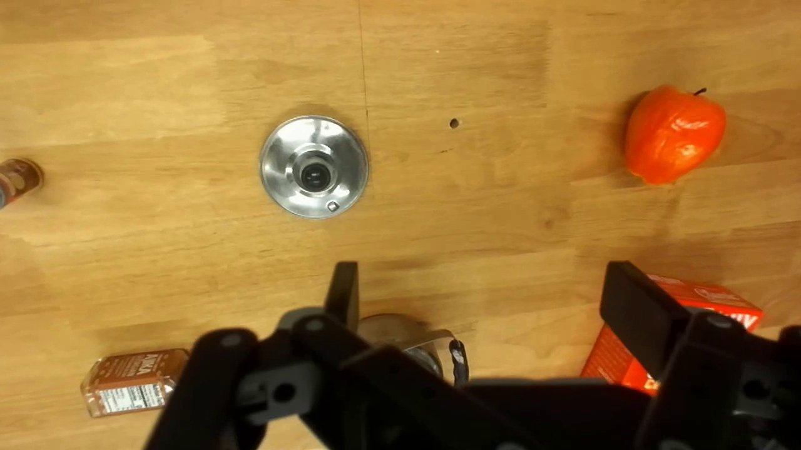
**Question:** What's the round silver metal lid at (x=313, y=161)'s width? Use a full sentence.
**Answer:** Measured across, the round silver metal lid at (x=313, y=161) comes to 9.2 cm.

